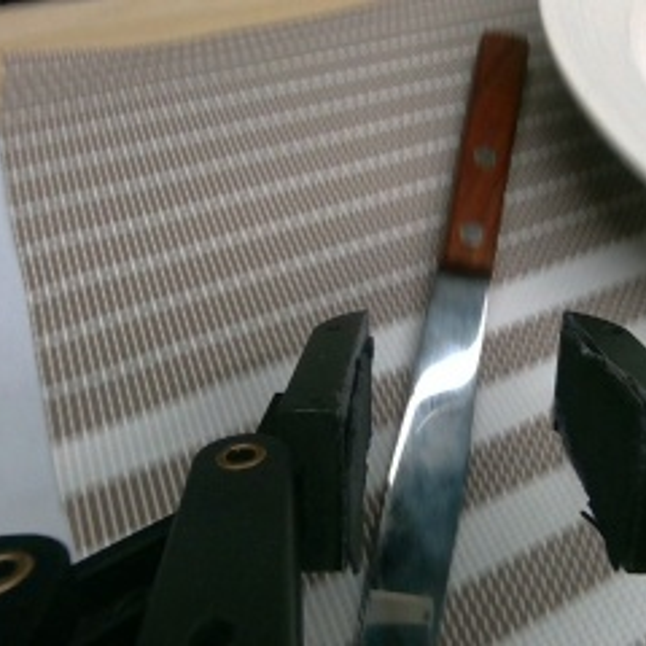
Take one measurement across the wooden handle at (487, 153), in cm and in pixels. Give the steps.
Actual size ~ 1.3 cm
Opposite edges: (462, 149), (510, 158)
Size in pixels = sqrt((510 - 462)**2 + (158 - 149)**2) = 49 px
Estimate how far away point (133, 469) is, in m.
0.11
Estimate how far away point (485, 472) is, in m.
0.12
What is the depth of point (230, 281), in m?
0.14
